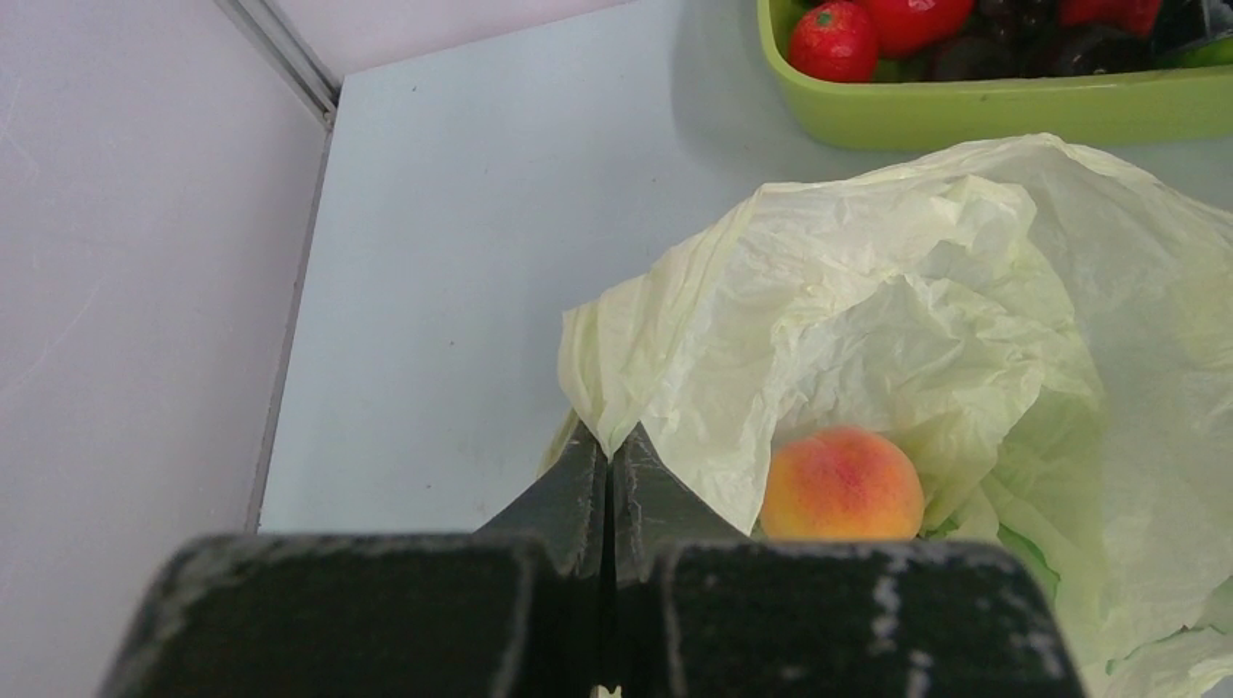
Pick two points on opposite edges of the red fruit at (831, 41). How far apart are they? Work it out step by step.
Actual size ≈ 5.9 cm
Opposite edges: (790, 41), (876, 41)
Size in the image = 876 − 790 = 86 px
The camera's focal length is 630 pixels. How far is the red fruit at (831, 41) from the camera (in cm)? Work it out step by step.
Depth = focal length × actual size ÷ size in the image = 630 × 5.9 ÷ 86 = 43.2 cm
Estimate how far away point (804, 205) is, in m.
0.187
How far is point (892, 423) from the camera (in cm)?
32.8
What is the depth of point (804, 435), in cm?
32.8
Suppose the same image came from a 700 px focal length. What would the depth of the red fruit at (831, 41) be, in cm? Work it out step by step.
Depth = focal length × actual size ÷ size in the image = 700 × 5.9 ÷ 86 = 48.0 cm
